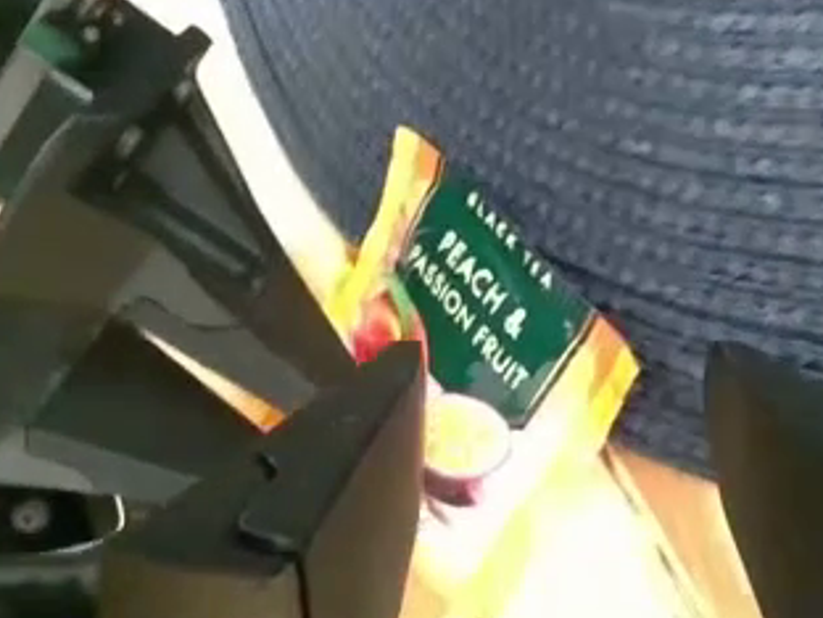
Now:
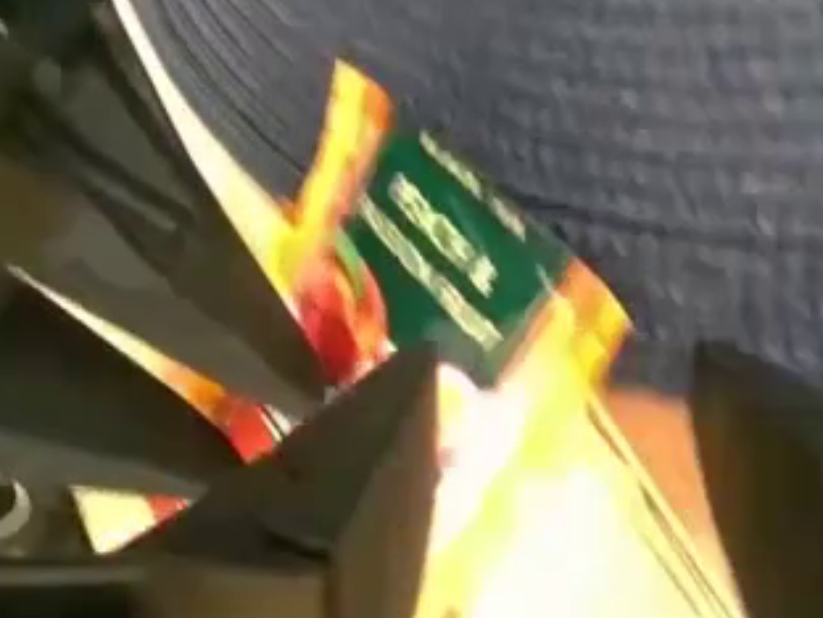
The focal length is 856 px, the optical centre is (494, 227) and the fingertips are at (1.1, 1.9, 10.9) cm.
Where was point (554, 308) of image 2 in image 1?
[575, 357]
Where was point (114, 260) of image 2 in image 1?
[189, 299]
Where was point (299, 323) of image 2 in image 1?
[352, 356]
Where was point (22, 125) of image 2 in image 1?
[113, 182]
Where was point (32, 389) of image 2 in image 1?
[119, 409]
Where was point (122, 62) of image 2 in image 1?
[200, 125]
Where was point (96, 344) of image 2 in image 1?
[178, 374]
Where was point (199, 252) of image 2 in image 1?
[264, 292]
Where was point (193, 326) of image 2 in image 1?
[259, 359]
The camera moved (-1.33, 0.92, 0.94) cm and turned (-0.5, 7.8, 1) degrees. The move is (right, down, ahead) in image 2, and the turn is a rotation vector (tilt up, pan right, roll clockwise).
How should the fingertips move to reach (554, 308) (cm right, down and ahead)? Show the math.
In image 1: (575, 357)
Lens distortion: small
Without the rotation = (575, 357) rotated by (0.5, -7.8, -1) degrees = (460, 348)
Shift in x = 460 − 554 = -94 px
Pixels from centre = 460 − 494 = -34 px
Depth = (focal length × move right − pixels from centre × move ahead) / shift = (856 × (-1.33) − (-34) × 0.94) / (-94) = (-1138.48 − (-31.96)) / (-94) = -1106.52 / (-94) = 11.8 cm
Right of the camera = (x − centre x) × depth / focal length = (554 − 494) × 11.8 / 856 = 0.8 cm
Down from the camera = (y − centre y) × depth / focal length = (308 − 227) × 11.8 / 856 = 1.1 cm
From the fingertips = (right, down, depth) − fingertips = (0.8, 1.1, 11.8) − (1.1, 1.9, 10.9) = (-0.3, -0.8, 0.9) cm
Would the fingertips close on that exact spot? maybe
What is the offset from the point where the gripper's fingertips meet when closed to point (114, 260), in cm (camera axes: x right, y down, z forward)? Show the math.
In image 1: (189, 299)
Lens distortion: small
Without the rotation = (189, 299) rotated by (0.5, -7.8, -1) degrees = (52, 302)
Shift in x = 52 − 114 = -62 px
Pixels from centre = 52 − 494 = -442 px
Depth = (focal length × move right − pixels from centre × move ahead) / shift = (856 × (-1.33) − (-442) × 0.94) / (-62) = (-1138.48 − (-415.48)) / (-62) = -723 / (-62) = 11.7 cm
Right of the camera = (x − centre x) × depth / focal length = (114 − 494) × 11.7 / 856 = -5.2 cm
Down from the camera = (y − centre y) × depth / focal length = (260 − 227) × 11.7 / 856 = 0.5 cm
From the fingertips = (right, down, depth) − fingertips = (-5.2, 0.5, 11.7) − (1.1, 1.9, 10.9) = (-6.3, -1.4, 0.8) cm
Would the fingertips close on that exact spot? no
